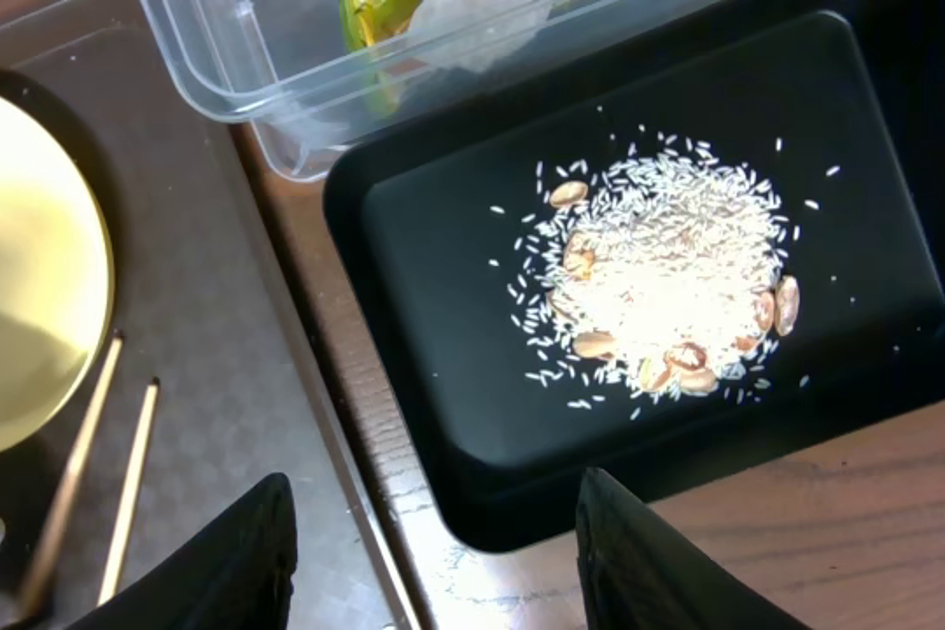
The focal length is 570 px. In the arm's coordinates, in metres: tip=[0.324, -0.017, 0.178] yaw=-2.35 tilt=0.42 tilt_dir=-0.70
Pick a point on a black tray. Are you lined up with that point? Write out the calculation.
Black tray: at (847, 77)
Where the gripper would land: (441, 378)
Offset right in the image ≈ 0.193 m
Offset up in the image ≈ 0.145 m
Image right, in the arm's axes = (cos(yaw), sin(yaw)) = (cos(-2.35), sin(-2.35)) = (-0.703, -0.711)
Image up, in the arm's axes = (-sin(yaw), cos(yaw)) = (0.711, -0.703)
Move = offset right * image right + offset up * image up = 0.193 * (-0.703, -0.711) + 0.145 * (0.711, -0.703) = (-0.033, -0.239) m
Target = tip + move = (0.324, -0.017) + (-0.033, -0.239) = (0.291, -0.256) m
Length of the move = sqrt((-0.033)^2 + (-0.239)^2) = 0.241 m
Lined up (within 0.02 m)? 0.241 >= 0.02, so no
